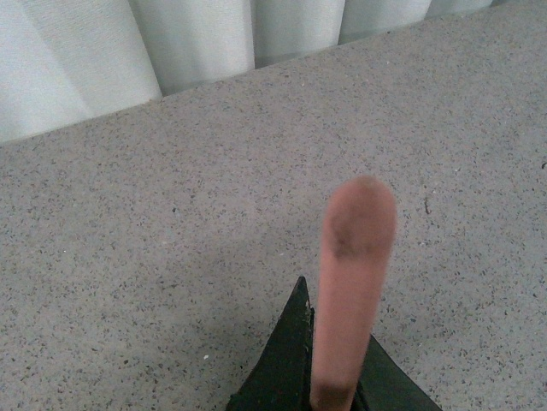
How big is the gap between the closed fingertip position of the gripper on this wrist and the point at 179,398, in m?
0.164

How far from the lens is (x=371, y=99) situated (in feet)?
1.129

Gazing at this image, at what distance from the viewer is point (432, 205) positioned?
284mm

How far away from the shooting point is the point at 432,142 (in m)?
0.318

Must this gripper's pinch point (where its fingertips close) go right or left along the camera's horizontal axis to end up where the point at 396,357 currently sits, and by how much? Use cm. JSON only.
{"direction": "right", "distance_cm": 7.5}

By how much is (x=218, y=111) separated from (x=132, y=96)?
0.086 metres

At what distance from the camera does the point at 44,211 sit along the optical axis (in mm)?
278

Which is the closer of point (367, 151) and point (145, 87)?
point (367, 151)

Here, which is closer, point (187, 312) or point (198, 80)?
point (187, 312)

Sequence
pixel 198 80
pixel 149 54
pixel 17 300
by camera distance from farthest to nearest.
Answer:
pixel 198 80 → pixel 149 54 → pixel 17 300

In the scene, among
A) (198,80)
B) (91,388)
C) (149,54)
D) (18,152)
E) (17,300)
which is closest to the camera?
(91,388)

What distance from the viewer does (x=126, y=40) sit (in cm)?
29.3

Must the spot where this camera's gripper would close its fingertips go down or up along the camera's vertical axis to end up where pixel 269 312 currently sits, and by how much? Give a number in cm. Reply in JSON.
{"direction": "down", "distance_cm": 5.0}

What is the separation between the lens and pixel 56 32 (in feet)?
0.848

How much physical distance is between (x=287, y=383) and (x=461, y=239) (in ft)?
0.839

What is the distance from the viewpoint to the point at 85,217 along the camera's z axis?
0.276 meters

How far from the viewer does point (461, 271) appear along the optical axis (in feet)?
0.844

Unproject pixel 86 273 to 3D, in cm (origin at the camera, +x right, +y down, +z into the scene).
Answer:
(-14.0, 4.8, 25.3)

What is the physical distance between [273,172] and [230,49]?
0.496 feet

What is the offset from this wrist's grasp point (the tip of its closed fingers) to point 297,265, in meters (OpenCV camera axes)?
(0.010, 0.019, 0.158)

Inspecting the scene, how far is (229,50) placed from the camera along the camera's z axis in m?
0.354

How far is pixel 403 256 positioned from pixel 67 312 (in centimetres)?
25.1

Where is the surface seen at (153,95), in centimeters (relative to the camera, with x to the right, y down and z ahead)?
(-12.4, -11.8, 34.9)

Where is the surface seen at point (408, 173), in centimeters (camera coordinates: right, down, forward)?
(12.0, -3.2, 30.0)

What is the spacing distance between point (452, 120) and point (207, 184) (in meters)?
0.246

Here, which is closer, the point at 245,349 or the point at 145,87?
the point at 245,349
